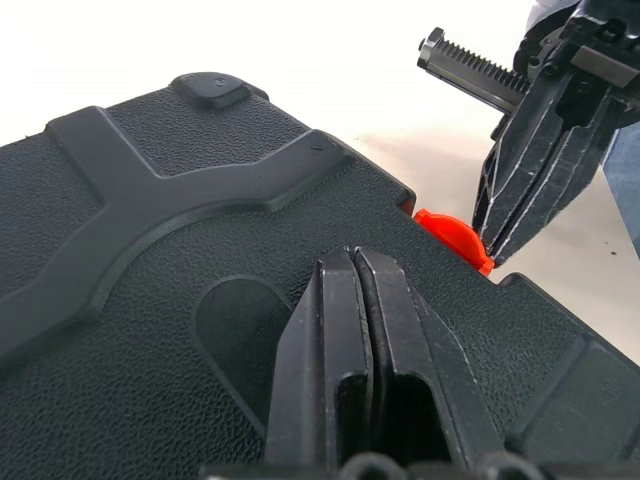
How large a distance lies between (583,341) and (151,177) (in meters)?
0.126

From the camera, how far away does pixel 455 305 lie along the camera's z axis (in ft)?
0.338

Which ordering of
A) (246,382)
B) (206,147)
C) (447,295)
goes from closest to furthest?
(246,382) → (447,295) → (206,147)

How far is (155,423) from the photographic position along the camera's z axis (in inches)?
3.12

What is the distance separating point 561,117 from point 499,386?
87 millimetres

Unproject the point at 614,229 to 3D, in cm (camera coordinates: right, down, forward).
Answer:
(14.7, -0.6, 19.4)

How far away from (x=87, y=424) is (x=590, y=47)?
0.165 meters

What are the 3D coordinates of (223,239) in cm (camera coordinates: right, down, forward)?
(-2.6, -0.1, 10.8)

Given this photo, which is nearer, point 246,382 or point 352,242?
point 246,382

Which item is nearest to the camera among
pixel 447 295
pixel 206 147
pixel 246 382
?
pixel 246 382

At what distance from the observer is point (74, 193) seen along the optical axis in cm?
11.3

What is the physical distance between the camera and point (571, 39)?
0.392 feet

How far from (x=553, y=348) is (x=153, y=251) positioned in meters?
0.104

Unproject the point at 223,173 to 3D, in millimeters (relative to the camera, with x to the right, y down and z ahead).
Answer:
(-29, -21, 121)

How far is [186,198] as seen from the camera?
0.370 ft

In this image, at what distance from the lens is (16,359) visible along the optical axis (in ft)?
0.272

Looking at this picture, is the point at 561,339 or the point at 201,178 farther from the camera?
the point at 201,178

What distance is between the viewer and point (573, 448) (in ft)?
0.277

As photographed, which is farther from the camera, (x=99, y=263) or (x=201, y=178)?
(x=201, y=178)

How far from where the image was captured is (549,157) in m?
0.120

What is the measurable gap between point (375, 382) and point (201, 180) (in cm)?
8.2

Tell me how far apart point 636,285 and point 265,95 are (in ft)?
0.592

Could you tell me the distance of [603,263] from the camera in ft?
0.592
